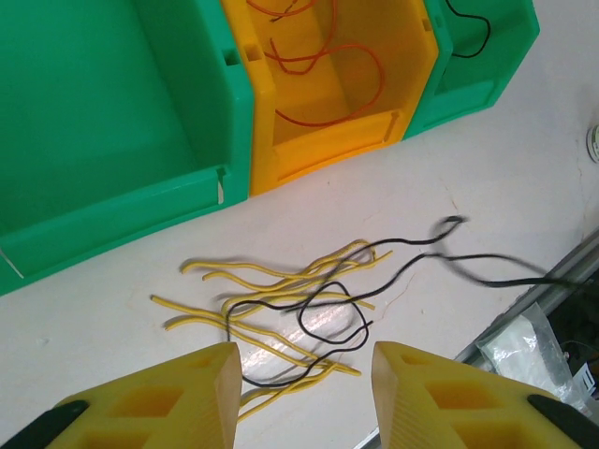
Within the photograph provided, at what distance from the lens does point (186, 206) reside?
0.173m

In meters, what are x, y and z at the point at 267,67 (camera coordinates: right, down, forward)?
(-0.014, -0.065, 0.153)

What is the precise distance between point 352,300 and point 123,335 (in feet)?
0.489

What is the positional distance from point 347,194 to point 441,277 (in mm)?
117

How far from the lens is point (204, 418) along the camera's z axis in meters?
0.065

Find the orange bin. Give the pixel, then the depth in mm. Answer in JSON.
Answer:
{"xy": [328, 148], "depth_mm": 209}

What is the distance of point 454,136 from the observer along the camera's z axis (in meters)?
0.331

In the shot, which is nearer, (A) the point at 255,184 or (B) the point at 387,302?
(A) the point at 255,184

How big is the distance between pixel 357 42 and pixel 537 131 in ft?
0.914

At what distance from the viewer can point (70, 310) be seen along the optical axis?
180 millimetres

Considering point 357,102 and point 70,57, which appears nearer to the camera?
point 70,57

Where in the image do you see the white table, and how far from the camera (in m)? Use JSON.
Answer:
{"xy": [487, 168], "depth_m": 0.353}

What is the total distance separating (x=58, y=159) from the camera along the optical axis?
0.180 meters

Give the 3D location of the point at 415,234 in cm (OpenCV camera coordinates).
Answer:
(9.4, 0.8, 30.0)

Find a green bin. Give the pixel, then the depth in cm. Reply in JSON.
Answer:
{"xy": [112, 220], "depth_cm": 15.4}

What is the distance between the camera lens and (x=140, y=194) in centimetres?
15.6

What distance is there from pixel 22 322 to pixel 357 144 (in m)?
0.198

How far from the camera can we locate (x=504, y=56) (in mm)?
280

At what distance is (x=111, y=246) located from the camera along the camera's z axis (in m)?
0.162

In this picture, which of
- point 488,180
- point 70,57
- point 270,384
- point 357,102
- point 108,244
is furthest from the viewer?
point 488,180
